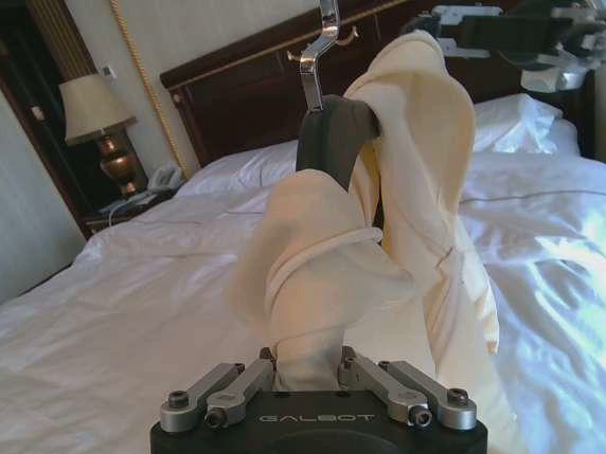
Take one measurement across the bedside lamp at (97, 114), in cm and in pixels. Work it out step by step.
Physical span ~ 56.7 cm
Opposite edges: (93, 74), (105, 173)
Apparent span = sqrt((105 - 93)**2 + (173 - 74)**2) = 100 px
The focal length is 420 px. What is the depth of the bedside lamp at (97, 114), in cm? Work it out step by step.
Depth = focal length * physical span / apparent span = 420 * 56.7 / 100 = 238.1 cm
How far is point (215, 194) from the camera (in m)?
1.758
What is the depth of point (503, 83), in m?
1.564
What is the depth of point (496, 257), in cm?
74.8
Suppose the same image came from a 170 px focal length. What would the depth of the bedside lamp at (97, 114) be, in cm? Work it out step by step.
Depth = focal length * physical span / apparent span = 170 * 56.7 / 100 = 96.4 cm
